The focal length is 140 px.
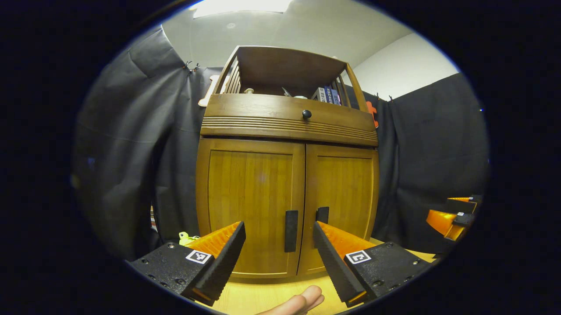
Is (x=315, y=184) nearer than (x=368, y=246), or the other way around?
(x=368, y=246)

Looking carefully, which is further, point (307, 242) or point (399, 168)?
point (399, 168)

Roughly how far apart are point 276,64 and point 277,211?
771 millimetres

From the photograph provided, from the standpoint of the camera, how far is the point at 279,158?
345mm

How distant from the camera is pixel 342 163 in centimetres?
36.6

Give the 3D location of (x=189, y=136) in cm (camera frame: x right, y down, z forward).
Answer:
(-52.1, -15.2, 68.0)

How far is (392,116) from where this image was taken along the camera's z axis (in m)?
0.940

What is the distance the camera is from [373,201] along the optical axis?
366 mm

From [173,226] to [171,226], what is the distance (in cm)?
1.5

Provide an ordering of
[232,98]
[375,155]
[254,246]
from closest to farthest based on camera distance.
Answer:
[254,246] < [232,98] < [375,155]

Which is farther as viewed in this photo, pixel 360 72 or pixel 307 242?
pixel 360 72

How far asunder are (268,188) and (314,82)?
2.508 feet

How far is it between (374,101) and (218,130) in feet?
4.330

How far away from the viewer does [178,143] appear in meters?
0.655

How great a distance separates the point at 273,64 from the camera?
589 millimetres

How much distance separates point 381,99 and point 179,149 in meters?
1.788

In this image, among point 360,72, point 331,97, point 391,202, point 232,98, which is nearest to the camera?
point 232,98

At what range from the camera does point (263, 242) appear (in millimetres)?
307

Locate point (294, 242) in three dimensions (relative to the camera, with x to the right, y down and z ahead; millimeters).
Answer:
(37, 235, 289)

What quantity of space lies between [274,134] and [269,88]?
1.953 feet

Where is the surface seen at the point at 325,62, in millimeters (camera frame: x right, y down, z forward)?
(240, -581, 539)

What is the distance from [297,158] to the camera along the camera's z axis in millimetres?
352

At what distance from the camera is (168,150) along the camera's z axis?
1.933ft
